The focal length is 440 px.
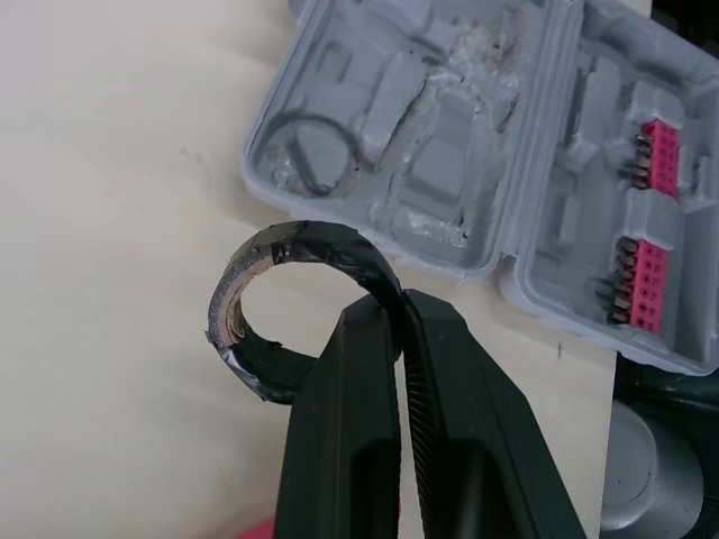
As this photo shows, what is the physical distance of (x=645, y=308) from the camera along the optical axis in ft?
0.699

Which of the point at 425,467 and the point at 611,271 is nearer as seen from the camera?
the point at 425,467

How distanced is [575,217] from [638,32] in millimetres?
127

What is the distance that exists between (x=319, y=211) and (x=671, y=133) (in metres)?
0.207

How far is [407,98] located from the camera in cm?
21.9

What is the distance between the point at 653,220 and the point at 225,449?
230 millimetres

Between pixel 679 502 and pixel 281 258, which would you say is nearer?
pixel 281 258

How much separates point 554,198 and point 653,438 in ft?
0.511

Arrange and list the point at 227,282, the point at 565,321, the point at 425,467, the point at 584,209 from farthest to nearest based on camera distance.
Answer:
the point at 584,209, the point at 565,321, the point at 227,282, the point at 425,467

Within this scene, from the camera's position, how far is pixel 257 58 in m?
0.216

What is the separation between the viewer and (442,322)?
0.078 m

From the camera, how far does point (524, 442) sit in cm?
6.1

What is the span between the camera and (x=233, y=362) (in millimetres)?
89

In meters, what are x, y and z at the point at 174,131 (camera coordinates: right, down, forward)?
(-0.082, -0.063, 0.200)

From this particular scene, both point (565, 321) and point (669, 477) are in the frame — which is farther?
point (669, 477)

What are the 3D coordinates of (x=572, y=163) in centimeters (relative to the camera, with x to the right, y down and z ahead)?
(11.4, -5.7, 23.1)

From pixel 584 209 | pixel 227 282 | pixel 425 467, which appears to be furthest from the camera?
pixel 584 209

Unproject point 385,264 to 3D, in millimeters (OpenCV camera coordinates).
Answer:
(6, -1, 87)

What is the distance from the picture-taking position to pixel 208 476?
6.77 inches

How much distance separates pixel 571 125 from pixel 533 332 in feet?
0.376

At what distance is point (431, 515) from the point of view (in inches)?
2.65

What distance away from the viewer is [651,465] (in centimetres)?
25.3

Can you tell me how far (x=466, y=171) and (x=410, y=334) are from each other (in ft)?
0.513
